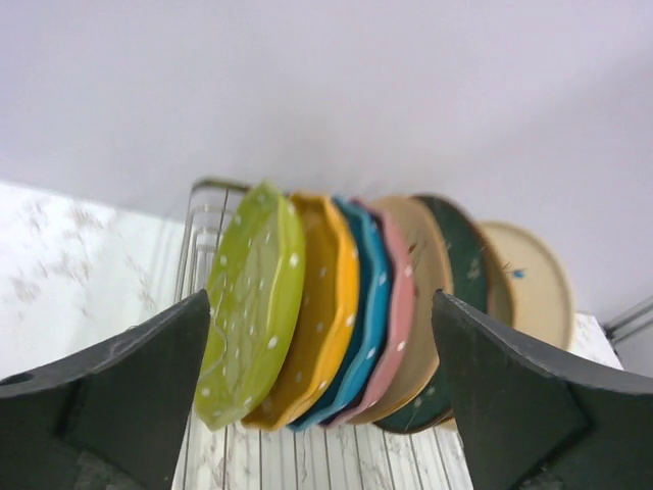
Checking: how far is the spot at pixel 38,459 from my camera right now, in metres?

That's 0.062 metres.

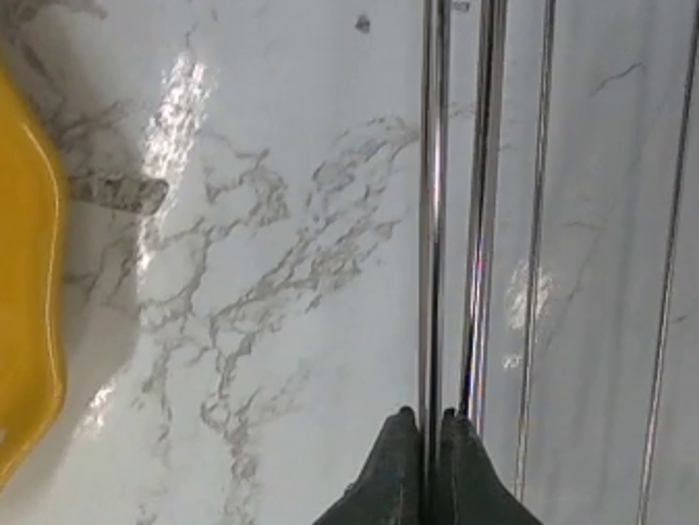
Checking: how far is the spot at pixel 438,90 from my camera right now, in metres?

That's 0.190 metres.

